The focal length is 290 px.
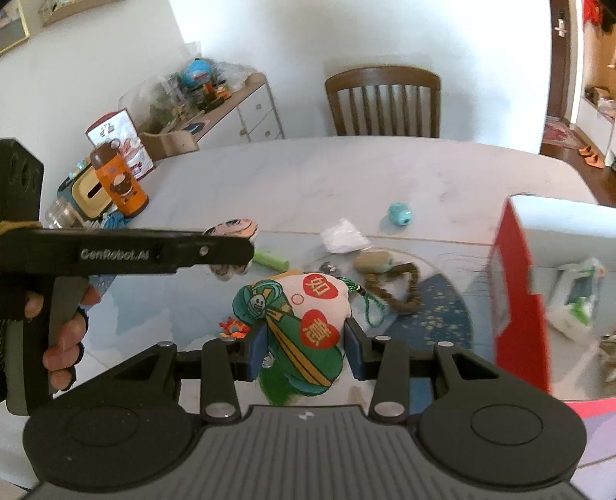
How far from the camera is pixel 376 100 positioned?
1.013 metres

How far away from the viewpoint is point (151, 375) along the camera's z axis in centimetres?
6.6

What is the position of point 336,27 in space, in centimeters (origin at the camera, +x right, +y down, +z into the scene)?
(12.2, -91.9, 87.7)

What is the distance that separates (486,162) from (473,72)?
77.4 centimetres

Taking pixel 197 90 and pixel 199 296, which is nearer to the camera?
pixel 199 296

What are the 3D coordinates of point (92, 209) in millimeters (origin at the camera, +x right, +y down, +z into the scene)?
(-579, -129, 617)

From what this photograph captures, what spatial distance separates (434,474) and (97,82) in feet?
3.828

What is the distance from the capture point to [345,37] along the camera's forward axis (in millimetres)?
905

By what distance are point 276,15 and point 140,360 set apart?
4.298 ft

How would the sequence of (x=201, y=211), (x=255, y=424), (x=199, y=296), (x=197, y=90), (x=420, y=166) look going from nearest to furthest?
(x=255, y=424), (x=199, y=296), (x=420, y=166), (x=201, y=211), (x=197, y=90)

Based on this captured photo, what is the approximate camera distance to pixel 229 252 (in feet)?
0.565

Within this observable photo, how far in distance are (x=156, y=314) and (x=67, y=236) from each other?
0.335 meters

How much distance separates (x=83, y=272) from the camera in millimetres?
101

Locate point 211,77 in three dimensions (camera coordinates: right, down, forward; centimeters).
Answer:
(-41.5, -79.1, 104.0)

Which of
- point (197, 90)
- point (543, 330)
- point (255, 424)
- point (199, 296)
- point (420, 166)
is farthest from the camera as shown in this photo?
point (197, 90)

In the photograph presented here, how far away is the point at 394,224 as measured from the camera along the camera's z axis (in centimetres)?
39.8

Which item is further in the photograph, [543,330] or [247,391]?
[247,391]

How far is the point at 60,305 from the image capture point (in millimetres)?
116

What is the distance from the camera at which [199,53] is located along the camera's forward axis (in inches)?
41.54

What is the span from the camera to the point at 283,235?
0.435 m

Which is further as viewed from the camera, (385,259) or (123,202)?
(123,202)

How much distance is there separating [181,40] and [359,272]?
139.4cm

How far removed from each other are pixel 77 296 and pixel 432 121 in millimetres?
1184
